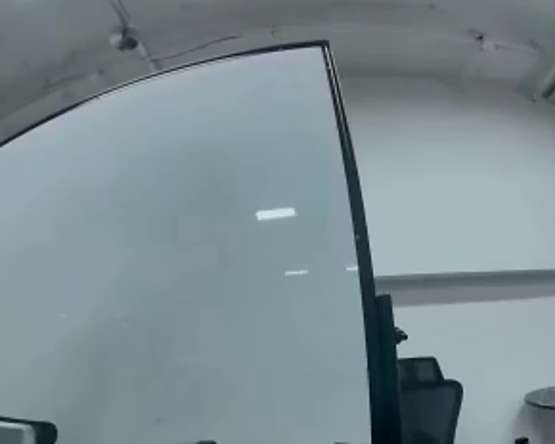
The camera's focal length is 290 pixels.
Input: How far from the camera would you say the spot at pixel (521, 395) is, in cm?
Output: Its depth is about 124.7 centimeters.
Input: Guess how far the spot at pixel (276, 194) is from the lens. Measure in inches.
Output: 19.2 inches.
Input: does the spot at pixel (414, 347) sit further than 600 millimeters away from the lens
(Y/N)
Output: Y
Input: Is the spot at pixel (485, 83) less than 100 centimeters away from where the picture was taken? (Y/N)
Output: N
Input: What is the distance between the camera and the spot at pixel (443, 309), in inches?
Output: The spot at pixel (443, 309) sits about 60.4 inches away.
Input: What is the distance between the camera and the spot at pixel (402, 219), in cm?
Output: 172.9 centimeters, roughly.
